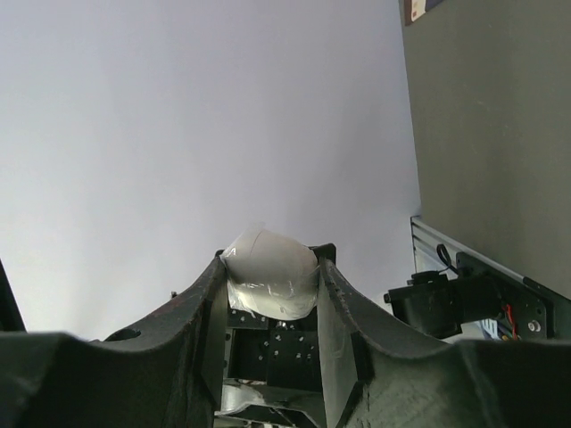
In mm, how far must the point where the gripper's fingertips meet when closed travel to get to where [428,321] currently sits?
374

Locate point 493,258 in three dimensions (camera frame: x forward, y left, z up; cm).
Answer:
(49.3, -29.7, -5.9)

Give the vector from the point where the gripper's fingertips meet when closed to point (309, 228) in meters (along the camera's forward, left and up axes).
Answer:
(0.628, -0.056, -0.006)

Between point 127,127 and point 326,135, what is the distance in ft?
1.354

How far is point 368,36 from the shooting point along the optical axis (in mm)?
691

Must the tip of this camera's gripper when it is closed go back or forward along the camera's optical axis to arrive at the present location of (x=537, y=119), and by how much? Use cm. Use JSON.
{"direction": "forward", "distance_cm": 21.6}

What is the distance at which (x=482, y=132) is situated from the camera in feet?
1.527

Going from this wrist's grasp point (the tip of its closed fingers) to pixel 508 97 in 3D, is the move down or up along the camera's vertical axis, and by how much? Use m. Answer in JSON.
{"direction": "up", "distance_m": 0.159}

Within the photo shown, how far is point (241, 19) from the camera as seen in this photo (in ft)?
2.228

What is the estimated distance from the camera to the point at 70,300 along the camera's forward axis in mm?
791

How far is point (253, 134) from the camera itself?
72.7cm

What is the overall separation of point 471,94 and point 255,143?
0.409 metres

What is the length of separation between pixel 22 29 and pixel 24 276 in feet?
1.683

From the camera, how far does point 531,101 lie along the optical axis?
0.368m

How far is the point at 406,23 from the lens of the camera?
62.2 centimetres

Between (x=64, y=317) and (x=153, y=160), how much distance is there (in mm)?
429

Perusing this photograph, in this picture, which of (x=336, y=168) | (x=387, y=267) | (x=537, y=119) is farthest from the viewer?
(x=387, y=267)

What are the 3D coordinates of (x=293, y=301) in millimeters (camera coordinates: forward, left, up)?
(142, -3, -34)

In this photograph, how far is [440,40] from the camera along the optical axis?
0.525 meters

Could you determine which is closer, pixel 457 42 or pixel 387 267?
pixel 457 42

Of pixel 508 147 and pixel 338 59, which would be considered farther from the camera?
pixel 338 59

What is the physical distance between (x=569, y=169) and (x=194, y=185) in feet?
2.046

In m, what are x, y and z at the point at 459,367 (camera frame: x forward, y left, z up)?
(0.036, -0.018, -0.016)

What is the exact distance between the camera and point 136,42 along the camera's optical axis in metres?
0.680

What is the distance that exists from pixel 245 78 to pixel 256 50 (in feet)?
0.192

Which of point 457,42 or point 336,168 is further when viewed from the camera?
point 336,168

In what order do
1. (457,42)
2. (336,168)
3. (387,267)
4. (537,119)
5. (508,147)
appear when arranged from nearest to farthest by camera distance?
(537,119) < (508,147) < (457,42) < (336,168) < (387,267)
